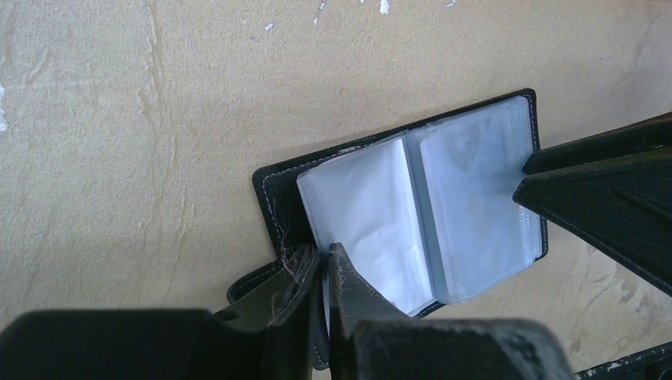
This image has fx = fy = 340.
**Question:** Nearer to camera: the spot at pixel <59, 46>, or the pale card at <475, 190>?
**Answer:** spot at pixel <59, 46>

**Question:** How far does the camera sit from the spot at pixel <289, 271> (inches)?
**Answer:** 4

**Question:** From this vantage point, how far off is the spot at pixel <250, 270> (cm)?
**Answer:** 15

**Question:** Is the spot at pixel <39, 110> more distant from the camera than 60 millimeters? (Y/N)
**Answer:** Y

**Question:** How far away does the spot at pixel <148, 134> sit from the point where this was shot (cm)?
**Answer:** 13

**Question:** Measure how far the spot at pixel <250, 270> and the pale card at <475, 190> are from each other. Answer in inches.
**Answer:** 5

